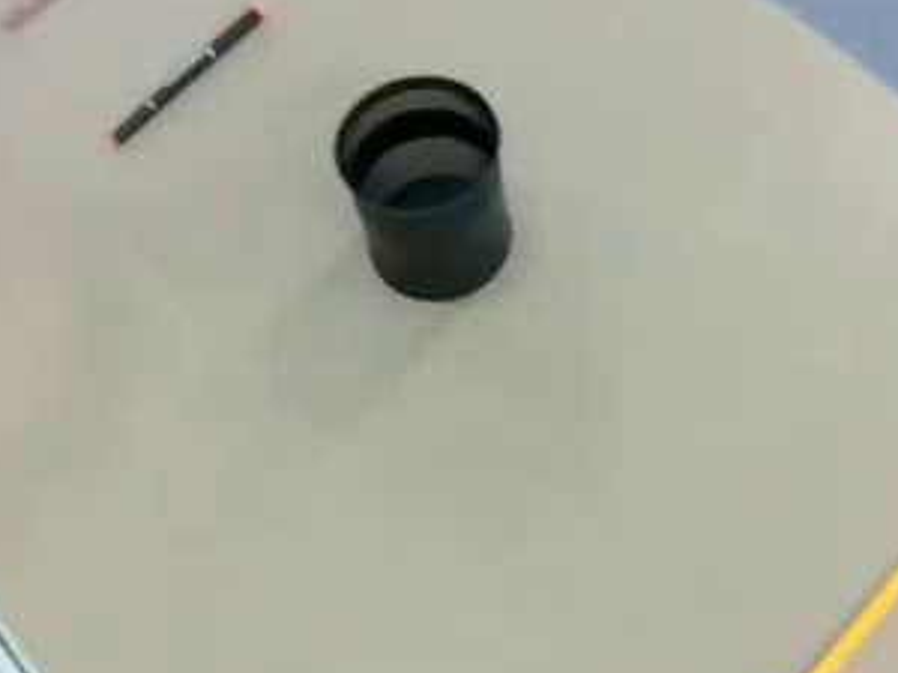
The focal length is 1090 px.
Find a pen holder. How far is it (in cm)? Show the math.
Pixel: (417, 151)
Edges: (409, 78), (437, 301)
Span in the image = sqrt((437 - 409)^2 + (301 - 78)^2) = 225 px
Physical span ≈ 12.1 cm
Depth = focal length * physical span / span in the image = 1090 * 12.1 / 225 = 58.6 cm
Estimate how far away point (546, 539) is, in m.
0.548
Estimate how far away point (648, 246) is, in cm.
59.1
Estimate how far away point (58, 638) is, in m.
0.566
